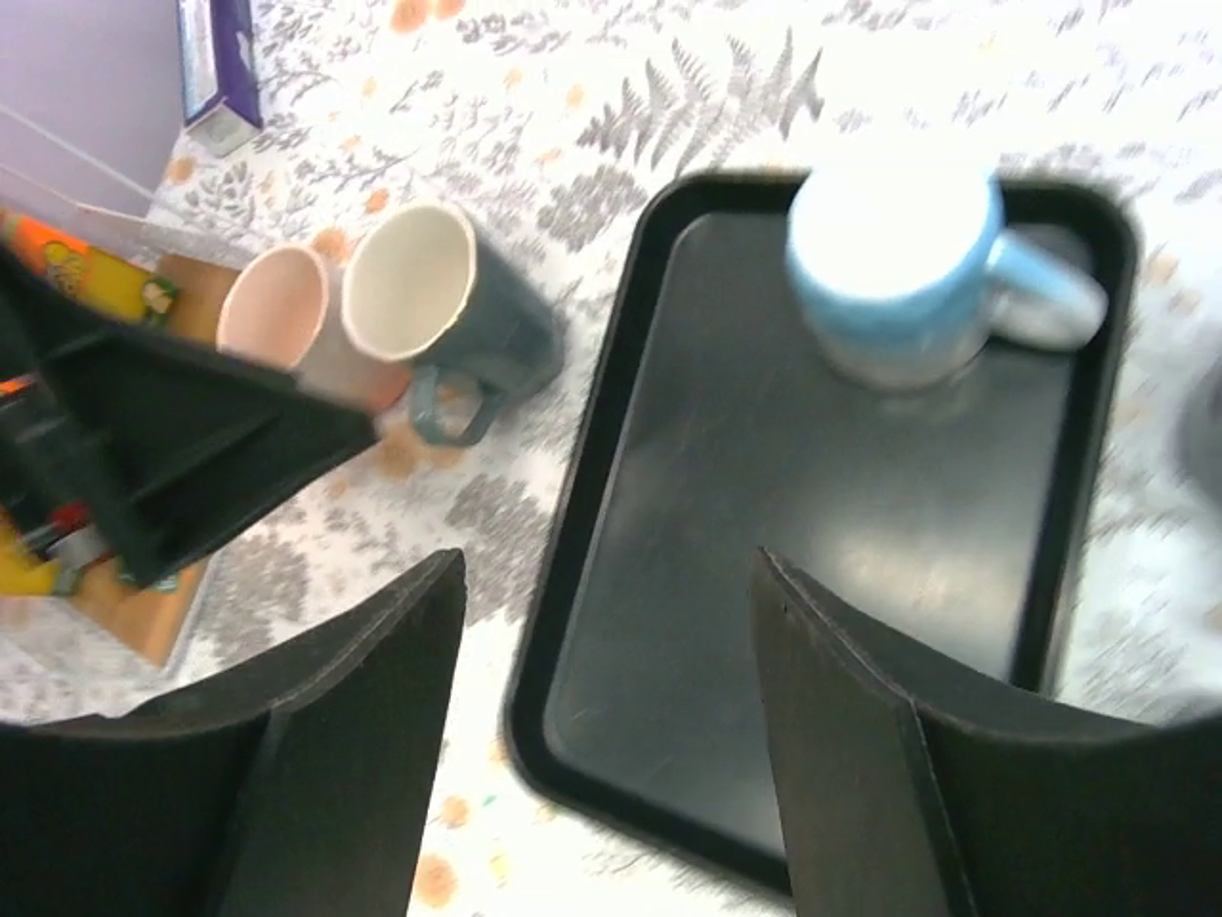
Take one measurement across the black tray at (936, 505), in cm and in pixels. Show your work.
True span ≈ 23.7 cm
Edges: (578, 444), (1074, 578)
Span in the image = √((1074 − 578)² + (578 − 444)²) = 514 px
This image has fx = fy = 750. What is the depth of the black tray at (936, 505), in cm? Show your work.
Depth = focal length × true span ÷ span in the image = 750 × 23.7 ÷ 514 = 34.6 cm
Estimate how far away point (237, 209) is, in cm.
61.6
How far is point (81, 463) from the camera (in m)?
0.18
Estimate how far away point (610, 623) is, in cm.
40.0
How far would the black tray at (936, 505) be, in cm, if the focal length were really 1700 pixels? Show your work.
Depth = focal length × true span ÷ span in the image = 1700 × 23.7 ÷ 514 = 78.4 cm
